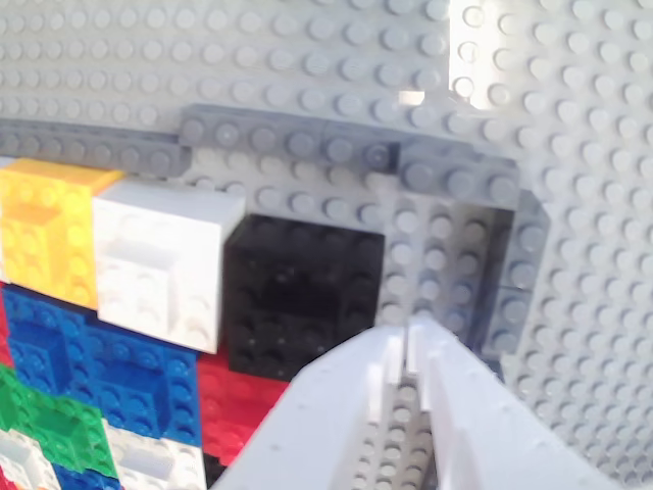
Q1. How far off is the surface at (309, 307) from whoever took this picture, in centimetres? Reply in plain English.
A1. The camera is 11.4 cm from the surface at (309, 307).

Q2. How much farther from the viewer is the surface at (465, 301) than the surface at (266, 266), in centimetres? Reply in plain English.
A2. 2.3 cm farther.

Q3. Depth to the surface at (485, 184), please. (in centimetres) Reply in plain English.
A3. The surface at (485, 184) sits about 10.3 cm away.

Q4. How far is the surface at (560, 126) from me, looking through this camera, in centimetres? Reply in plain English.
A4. Close to 11.7 cm.

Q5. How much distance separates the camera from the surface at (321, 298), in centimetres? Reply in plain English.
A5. 11.3 cm or so.

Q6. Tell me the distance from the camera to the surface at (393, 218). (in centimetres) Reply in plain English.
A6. Maybe 12.9 cm.

